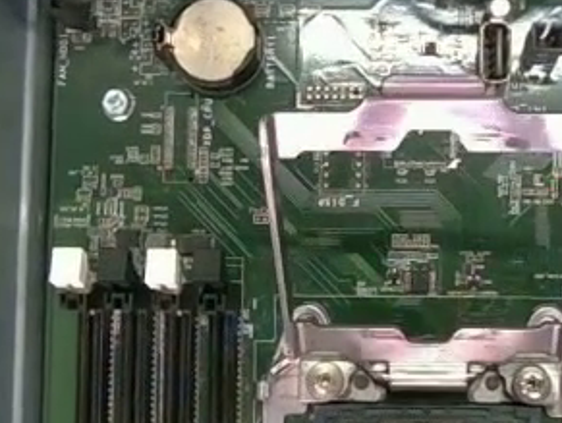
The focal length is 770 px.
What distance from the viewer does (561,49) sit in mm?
168

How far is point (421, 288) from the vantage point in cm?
17.5

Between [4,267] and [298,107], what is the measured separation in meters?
0.075

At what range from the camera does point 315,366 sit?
0.563ft

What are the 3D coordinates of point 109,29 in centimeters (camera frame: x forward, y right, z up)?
(19.6, -4.0, 4.3)

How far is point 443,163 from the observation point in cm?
17.8

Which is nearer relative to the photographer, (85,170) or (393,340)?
(393,340)

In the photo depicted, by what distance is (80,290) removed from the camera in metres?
0.176

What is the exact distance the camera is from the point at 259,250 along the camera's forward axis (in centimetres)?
18.3

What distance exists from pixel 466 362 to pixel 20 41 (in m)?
0.125

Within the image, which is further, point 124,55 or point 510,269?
point 124,55

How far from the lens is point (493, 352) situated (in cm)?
16.6

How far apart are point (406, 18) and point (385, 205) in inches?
1.78

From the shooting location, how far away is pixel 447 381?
6.54 inches

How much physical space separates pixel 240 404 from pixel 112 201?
57 millimetres

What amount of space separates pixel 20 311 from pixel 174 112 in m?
0.058

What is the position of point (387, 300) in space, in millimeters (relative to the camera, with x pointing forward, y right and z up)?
(176, 25, -21)

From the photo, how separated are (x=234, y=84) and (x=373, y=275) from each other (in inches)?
2.18

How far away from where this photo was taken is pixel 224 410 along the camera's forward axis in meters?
0.178

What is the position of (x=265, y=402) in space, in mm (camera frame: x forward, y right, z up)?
(176, -3, -44)

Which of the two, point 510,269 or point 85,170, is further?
point 85,170
